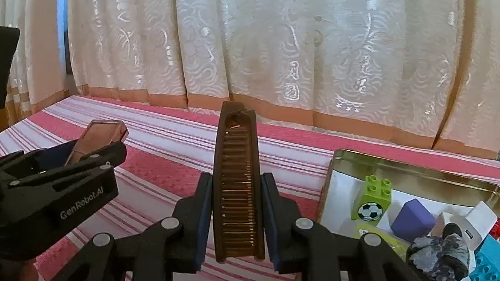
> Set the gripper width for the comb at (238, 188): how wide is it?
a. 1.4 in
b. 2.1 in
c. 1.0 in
c
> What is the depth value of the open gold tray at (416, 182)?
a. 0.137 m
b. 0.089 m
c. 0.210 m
c
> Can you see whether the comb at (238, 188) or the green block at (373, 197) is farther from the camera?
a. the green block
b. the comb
a
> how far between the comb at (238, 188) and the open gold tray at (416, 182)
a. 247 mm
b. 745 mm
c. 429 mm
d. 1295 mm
a
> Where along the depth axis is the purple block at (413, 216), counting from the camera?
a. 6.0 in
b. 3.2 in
a
